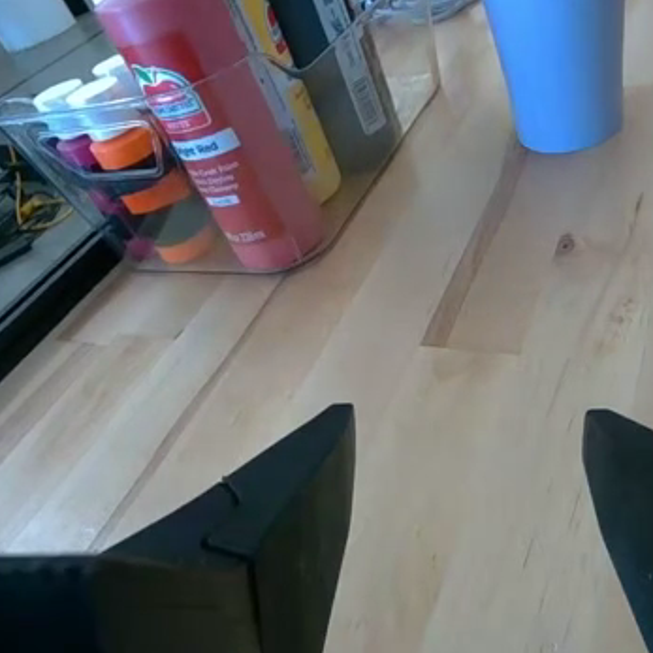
- How far must the arm move sideways so the gripper is aligned with the taller red bottle seen at (166, 17)?
- The side offset from the fingertips to the taller red bottle seen at (166, 17) works out to 4.2 in left.
- How far is the taller red bottle seen at (166, 17) beyond where the jaws currently end, along the gripper axis?
- To be level with the taller red bottle seen at (166, 17), the gripper must still advance 6.3 in.
- up or down, gripper frame, gripper line to the taller red bottle seen at (166, 17), how far
- The vertical component of the taller red bottle seen at (166, 17)'s offset from the gripper axis, in the wrist image, is 3.4 in up.
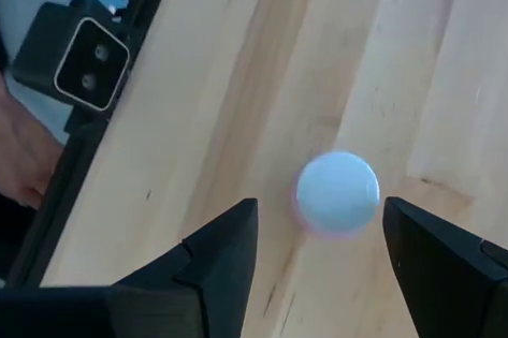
- How far must the arm move sideways so the gripper is aligned with the white cap seen at (336, 201)?
- The side offset from the fingertips to the white cap seen at (336, 201) works out to 0.1 in right.
- How far is the white cap seen at (336, 201) beyond where the jaws currently end, along the gripper axis?
- To be level with the white cap seen at (336, 201), the gripper must still advance 0.2 in.
- up or down, gripper frame, gripper line to the white cap seen at (336, 201), how far
- The vertical component of the white cap seen at (336, 201)'s offset from the gripper axis, in the wrist image, is 0.1 in up.
